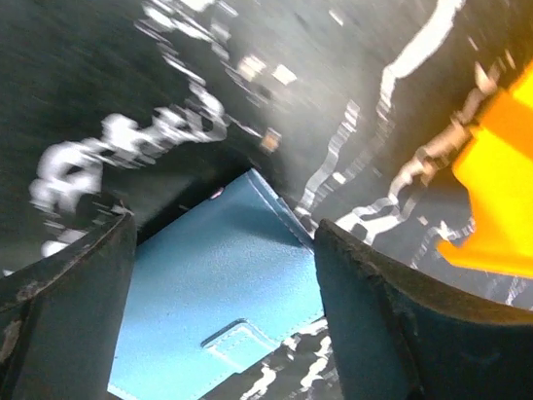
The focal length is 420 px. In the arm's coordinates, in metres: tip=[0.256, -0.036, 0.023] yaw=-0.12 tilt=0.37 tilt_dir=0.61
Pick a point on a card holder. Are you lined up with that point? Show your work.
Card holder: at (225, 297)
Spot straight below the gripper: (221, 220)
Offset right in the picture ~ -0.002 m
Offset up in the picture ~ -0.028 m
Picture right, in the arm's axes = (cos(yaw), sin(yaw)) = (cos(-0.12), sin(-0.12)) = (0.993, -0.120)
Picture up, in the arm's axes = (-sin(yaw), cos(yaw)) = (0.120, 0.993)
Move = offset right * picture right + offset up * picture up = -0.002 * (0.993, -0.120) + (-0.028) * (0.120, 0.993) = (-0.005, -0.028) m
Target = tip + move = (0.256, -0.036) + (-0.005, -0.028) = (0.251, -0.064) m
Length of the move = sqrt((-0.005)**2 + (-0.028)**2) = 0.028 m
Lined up (within 0.02 m)? 0.028 >= 0.02, so no
